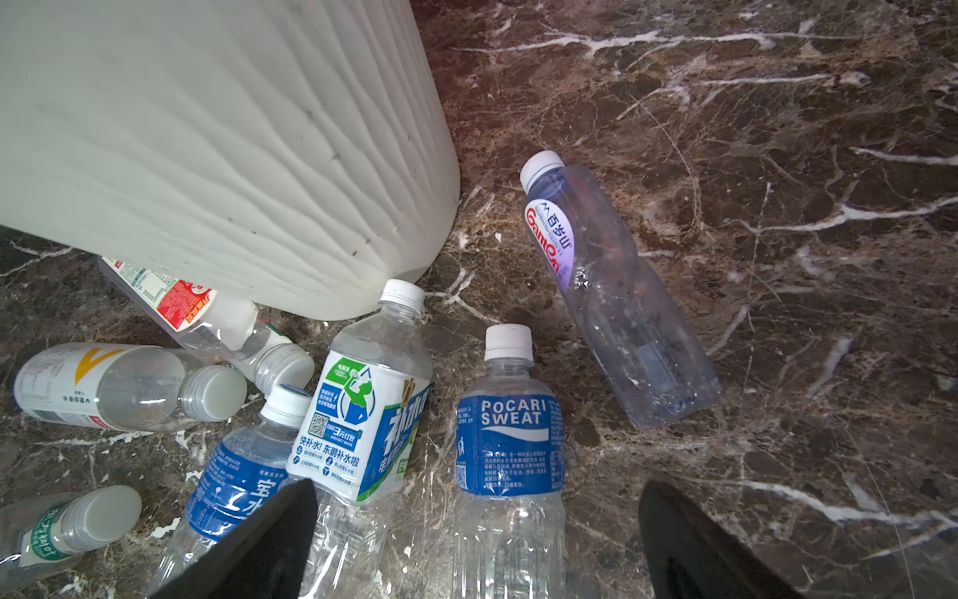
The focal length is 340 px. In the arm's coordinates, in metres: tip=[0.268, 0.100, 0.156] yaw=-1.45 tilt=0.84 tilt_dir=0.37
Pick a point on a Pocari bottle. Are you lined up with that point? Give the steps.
Pocari bottle: at (510, 456)
Where the gripper would land, going straight down: (514, 473)
Error right in the image ≈ -0.002 m
Error up in the image ≈ 0.007 m
Image right, in the arm's axes = (cos(yaw), sin(yaw)) = (cos(-1.45), sin(-1.45)) = (0.121, -0.993)
Image up, in the arm's axes = (-sin(yaw), cos(yaw)) = (0.993, 0.121)
Move = error right × image right + error up × image up = -0.002 × (0.121, -0.993) + 0.007 × (0.993, 0.121) = (0.007, 0.003) m
Goal = tip + move = (0.268, 0.100) + (0.007, 0.003) = (0.275, 0.103) m
Distance to move = √(0.007² + 0.003²) = 0.008 m
Lined up (within 0.02 m)? 0.008 < 0.02, so yes
